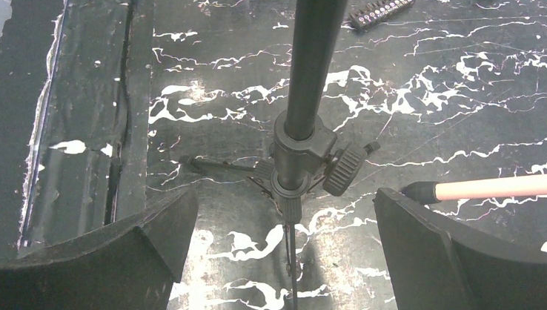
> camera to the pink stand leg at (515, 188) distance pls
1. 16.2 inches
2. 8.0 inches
2.
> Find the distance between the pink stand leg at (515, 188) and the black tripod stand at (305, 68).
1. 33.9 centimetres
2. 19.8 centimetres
2.
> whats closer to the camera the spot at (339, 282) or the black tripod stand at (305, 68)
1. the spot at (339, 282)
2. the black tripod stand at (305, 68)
2.
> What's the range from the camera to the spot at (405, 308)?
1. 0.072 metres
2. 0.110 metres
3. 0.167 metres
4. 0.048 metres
2.
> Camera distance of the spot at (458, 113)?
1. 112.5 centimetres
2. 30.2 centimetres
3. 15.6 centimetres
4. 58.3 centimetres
2.
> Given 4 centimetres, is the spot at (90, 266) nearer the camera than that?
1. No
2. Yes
1.
